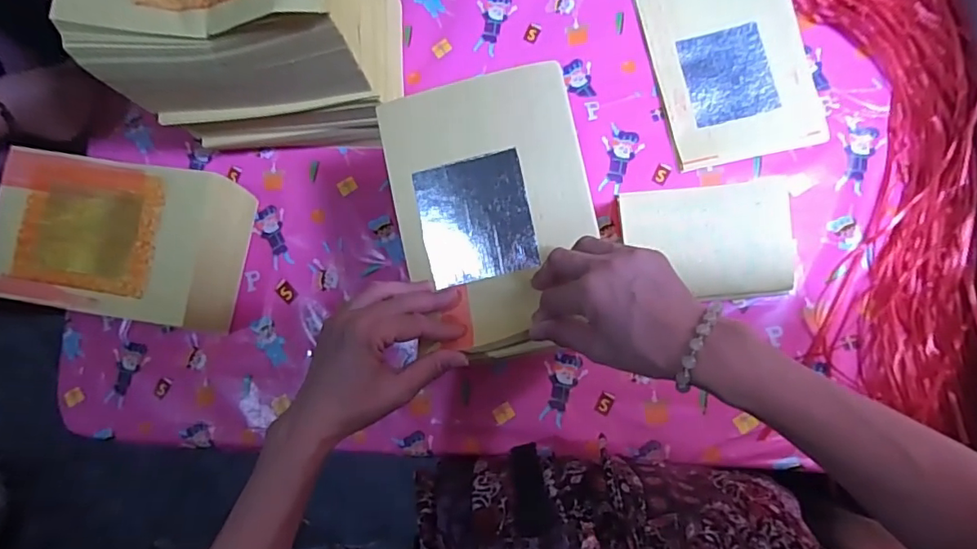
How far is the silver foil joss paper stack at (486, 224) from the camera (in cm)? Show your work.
Edges: (463, 82), (522, 340)
Physical span ≈ 21.5 cm
Apparent span = √((522 - 463)² + (340 - 82)²) = 265 px
Focal length ≈ 550 px
Depth = focal length · physical span / apparent span = 550 · 21.5 / 265 = 44.6 cm
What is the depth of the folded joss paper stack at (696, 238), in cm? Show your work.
Edges: (622, 238), (793, 238)
Physical span ≈ 17.8 cm
Apparent span = 793 - 622 = 171 px
Depth = focal length · physical span / apparent span = 550 · 17.8 / 171 = 57.3 cm
